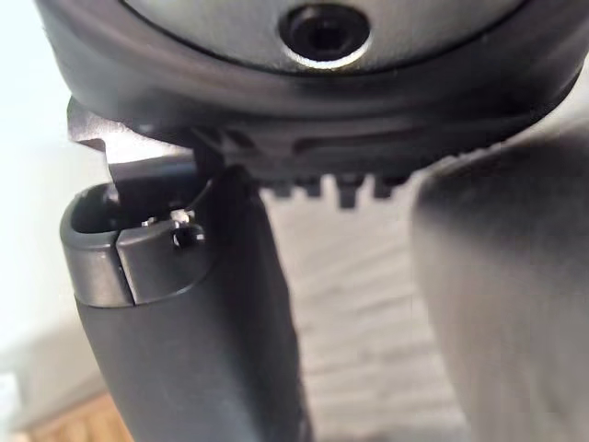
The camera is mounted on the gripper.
<question>From this vantage point, how far off is pixel [246, 303]? Answer in centimetres. No need to be exact. Use a full sentence.</question>
<answer>The picture puts pixel [246, 303] at a depth of 6 cm.</answer>
<question>What's the depth to pixel [475, 52]? Answer in centimetres. No need to be exact. Use a full sentence.</question>
<answer>In this image, the depth of pixel [475, 52] is roughly 4 cm.</answer>
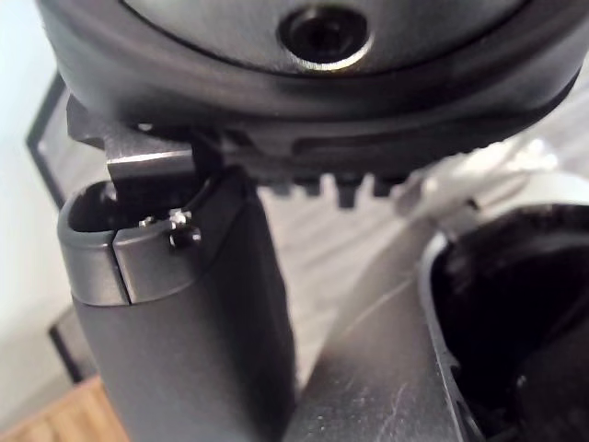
<question>From this vantage point, how far off is pixel [340, 246]? Answer in centimetres. No need to be exact. Use a full sentence.</question>
<answer>The picture puts pixel [340, 246] at a depth of 74 cm.</answer>
<question>What's the depth to pixel [240, 211]? Answer in centimetres. No need to be exact. Use a full sentence.</question>
<answer>In this image, the depth of pixel [240, 211] is roughly 6 cm.</answer>
